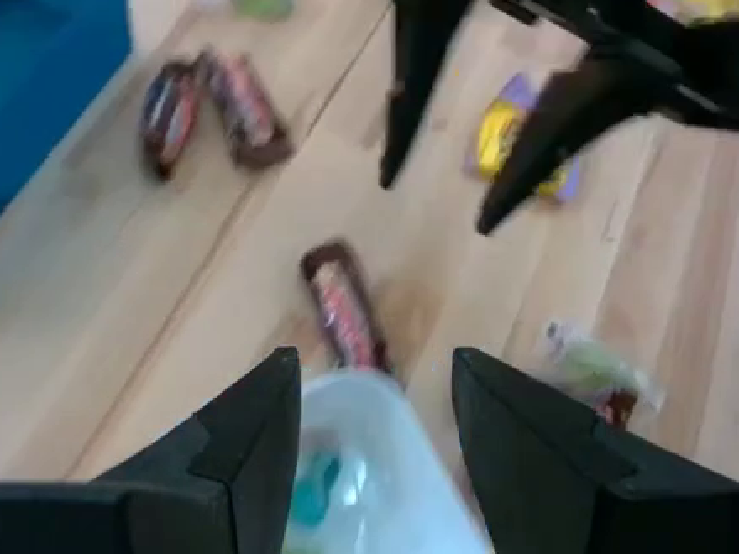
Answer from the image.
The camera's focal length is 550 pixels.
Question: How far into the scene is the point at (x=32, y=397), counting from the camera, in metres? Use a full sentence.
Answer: The point at (x=32, y=397) has a depth from the camera of 0.29 metres.

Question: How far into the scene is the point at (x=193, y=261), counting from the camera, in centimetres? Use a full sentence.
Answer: The range from the camera to the point at (x=193, y=261) is 33 centimetres.

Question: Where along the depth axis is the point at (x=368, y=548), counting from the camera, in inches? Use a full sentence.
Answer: From the lens, the point at (x=368, y=548) is about 11 inches away.

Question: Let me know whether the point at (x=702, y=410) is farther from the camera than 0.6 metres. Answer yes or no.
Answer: no

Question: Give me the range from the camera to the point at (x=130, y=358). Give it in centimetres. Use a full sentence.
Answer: Relative to the camera, the point at (x=130, y=358) sits at a depth of 30 centimetres.

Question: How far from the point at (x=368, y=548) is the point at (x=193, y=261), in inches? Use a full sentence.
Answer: The real-world distance between the point at (x=193, y=261) and the point at (x=368, y=548) is approximately 8 inches.

